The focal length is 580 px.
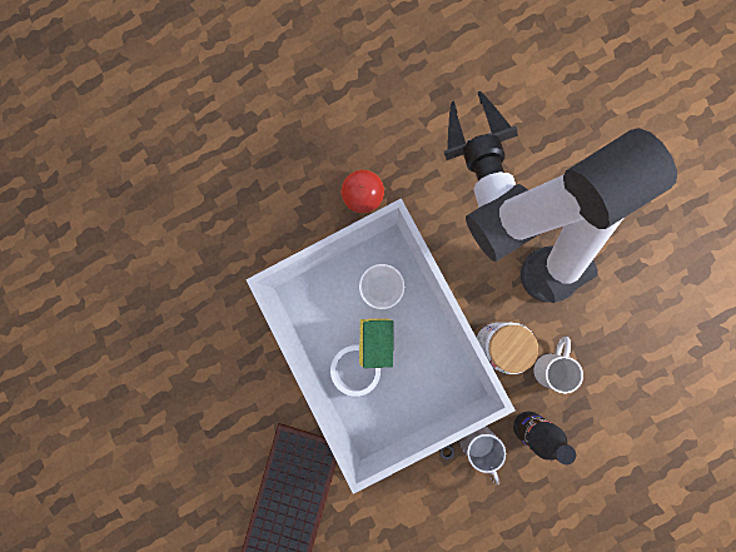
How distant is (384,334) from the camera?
105.4cm

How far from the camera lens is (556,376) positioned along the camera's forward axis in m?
1.122

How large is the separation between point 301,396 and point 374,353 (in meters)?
0.195

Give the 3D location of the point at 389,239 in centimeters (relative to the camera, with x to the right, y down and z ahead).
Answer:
(4.3, -7.2, 115.4)

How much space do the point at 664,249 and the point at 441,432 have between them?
0.563m

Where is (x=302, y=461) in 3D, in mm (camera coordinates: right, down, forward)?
(-127, 358, 1115)

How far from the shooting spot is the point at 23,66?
3.979 ft

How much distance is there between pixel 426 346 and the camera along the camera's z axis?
1.135 m

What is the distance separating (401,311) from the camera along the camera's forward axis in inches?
44.98

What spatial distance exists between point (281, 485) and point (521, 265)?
630 millimetres

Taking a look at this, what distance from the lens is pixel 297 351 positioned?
1.050 m

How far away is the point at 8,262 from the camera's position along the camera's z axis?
1181 millimetres

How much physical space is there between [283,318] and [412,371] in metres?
0.271

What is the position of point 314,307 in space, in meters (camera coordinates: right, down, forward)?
(-0.106, 0.063, 1.149)

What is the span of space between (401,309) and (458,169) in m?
0.302

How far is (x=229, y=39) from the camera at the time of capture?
47.30 inches

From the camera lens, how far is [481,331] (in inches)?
44.01
